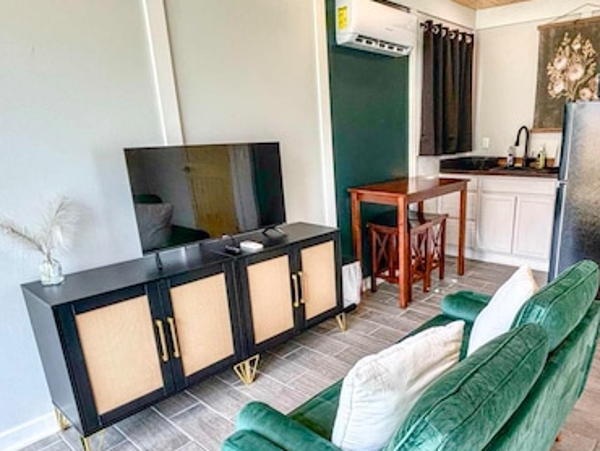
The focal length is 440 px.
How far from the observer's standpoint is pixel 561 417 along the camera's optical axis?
1377 mm

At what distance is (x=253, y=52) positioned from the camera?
2833 millimetres

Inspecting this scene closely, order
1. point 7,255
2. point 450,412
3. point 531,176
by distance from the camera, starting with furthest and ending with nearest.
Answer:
point 531,176
point 7,255
point 450,412

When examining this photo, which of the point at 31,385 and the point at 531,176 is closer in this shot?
the point at 31,385

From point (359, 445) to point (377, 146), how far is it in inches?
115

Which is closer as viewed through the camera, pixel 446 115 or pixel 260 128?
pixel 260 128

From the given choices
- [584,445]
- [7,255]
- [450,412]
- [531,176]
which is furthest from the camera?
[531,176]

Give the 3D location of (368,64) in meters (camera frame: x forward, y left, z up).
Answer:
(3.52, -0.58, 1.26)

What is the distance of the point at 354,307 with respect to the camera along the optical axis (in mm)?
3234

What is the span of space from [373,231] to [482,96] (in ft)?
7.37

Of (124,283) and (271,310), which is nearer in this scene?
(124,283)

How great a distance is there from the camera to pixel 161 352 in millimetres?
2148

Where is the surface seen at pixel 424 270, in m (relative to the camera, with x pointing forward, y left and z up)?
(3.59, -1.08, -0.39)

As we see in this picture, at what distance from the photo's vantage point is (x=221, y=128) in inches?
108

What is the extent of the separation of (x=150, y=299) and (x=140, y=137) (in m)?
0.85

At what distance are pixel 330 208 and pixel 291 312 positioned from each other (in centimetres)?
102

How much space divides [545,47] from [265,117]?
2.94 m

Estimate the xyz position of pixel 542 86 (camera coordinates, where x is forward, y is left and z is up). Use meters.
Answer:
(4.03, -2.39, 1.36)

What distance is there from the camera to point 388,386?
104 cm

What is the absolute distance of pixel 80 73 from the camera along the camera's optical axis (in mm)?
2241

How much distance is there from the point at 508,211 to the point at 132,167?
3.29m

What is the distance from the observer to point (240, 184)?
8.47ft

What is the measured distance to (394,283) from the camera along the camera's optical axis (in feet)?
12.2
